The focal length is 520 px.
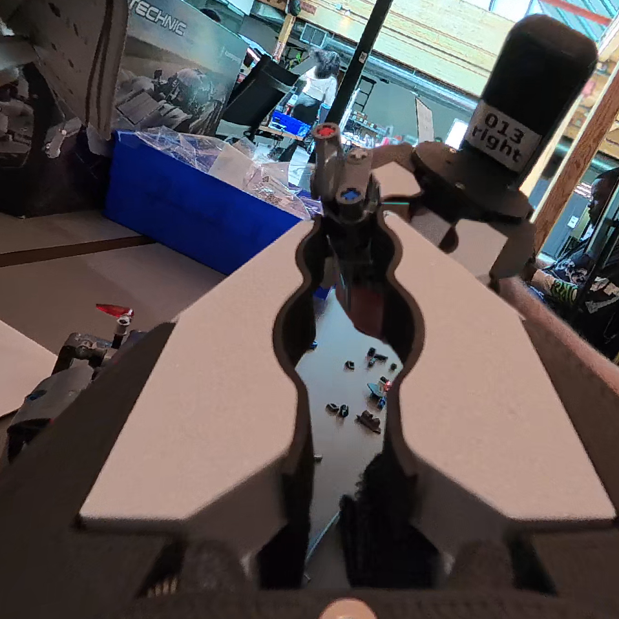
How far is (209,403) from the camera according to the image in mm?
81

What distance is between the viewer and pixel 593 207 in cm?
183.3

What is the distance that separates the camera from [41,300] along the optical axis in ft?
1.369

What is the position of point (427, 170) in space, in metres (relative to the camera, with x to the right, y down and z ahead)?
(0.064, -0.075, 0.268)

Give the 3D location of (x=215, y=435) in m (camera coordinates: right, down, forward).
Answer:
(-0.013, 0.017, 0.076)

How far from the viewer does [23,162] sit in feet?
1.676

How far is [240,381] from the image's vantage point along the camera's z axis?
0.276 ft

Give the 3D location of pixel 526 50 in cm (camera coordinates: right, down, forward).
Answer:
(10.7, -12.7, 23.7)

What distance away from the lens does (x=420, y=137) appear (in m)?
2.160

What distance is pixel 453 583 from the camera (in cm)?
5.8

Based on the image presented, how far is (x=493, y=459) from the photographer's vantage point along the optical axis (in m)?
0.069

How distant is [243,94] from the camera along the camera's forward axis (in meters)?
2.386
